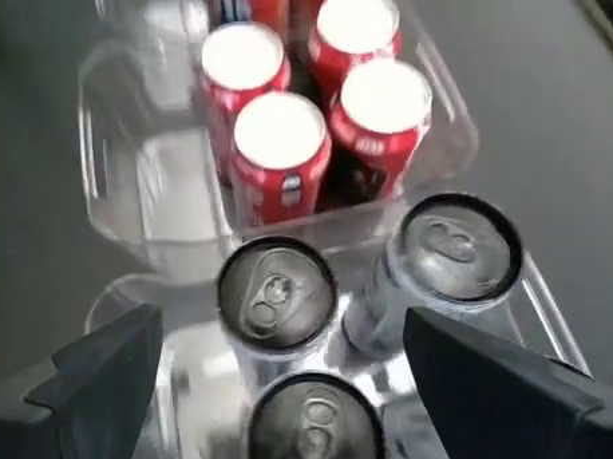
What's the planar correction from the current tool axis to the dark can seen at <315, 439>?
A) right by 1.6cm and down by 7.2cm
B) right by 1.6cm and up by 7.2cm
A
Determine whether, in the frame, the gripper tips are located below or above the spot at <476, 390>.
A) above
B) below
A
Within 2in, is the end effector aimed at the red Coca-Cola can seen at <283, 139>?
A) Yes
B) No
A
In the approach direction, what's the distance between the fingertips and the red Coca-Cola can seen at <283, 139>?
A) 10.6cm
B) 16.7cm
B
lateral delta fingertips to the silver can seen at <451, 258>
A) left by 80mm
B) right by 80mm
B
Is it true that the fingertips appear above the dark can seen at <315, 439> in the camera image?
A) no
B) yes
B
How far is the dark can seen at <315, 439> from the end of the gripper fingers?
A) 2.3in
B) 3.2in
B
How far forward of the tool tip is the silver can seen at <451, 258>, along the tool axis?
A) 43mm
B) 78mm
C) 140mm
B
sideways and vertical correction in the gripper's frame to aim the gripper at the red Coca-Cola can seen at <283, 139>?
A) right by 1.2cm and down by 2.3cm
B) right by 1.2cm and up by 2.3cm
B
